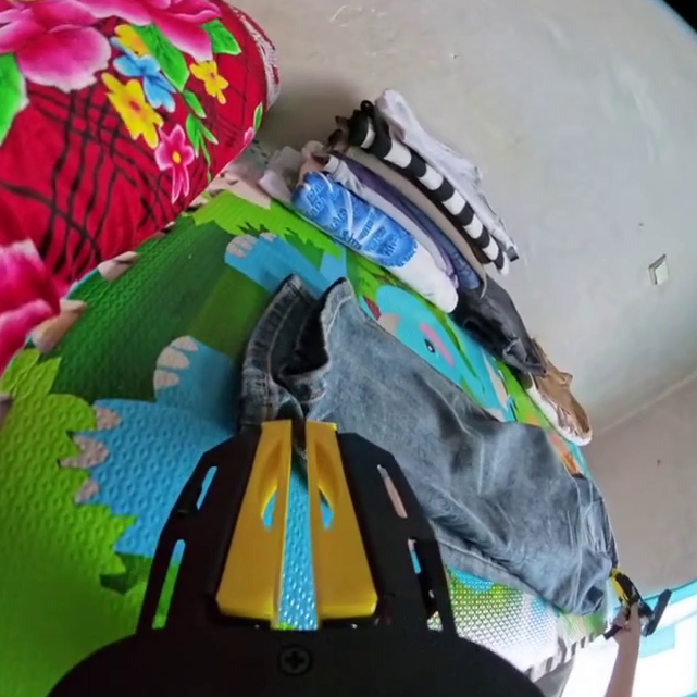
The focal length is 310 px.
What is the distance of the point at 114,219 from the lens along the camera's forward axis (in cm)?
15.9

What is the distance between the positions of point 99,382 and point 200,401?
69 millimetres

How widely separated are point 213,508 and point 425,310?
2.013 ft

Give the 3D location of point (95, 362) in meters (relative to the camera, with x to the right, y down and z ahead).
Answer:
(-0.155, 0.001, 0.149)

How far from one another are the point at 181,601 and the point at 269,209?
52.4 cm

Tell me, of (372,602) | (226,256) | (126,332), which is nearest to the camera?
(372,602)

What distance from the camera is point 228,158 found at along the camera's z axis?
0.37m

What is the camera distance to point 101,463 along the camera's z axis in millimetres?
120

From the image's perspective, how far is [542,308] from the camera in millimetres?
1127

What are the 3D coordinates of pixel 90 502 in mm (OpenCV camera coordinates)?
(-130, 72, 104)

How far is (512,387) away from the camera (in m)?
0.79

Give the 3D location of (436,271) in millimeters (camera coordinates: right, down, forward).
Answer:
(185, -166, 639)

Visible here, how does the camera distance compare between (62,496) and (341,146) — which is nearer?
(62,496)

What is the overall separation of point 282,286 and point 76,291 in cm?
20.6

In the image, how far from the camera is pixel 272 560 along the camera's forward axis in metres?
0.06

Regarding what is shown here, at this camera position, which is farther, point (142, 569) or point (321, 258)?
point (321, 258)

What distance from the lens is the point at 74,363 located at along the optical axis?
0.14m

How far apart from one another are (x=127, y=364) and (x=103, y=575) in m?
0.13

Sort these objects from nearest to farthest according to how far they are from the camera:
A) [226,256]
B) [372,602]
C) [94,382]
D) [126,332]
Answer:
[372,602] → [94,382] → [126,332] → [226,256]

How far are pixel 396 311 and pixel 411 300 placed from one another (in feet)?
0.34

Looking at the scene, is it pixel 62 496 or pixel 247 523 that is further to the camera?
pixel 62 496

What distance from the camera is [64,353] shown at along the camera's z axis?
13.6cm

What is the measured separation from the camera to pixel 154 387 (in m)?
0.17
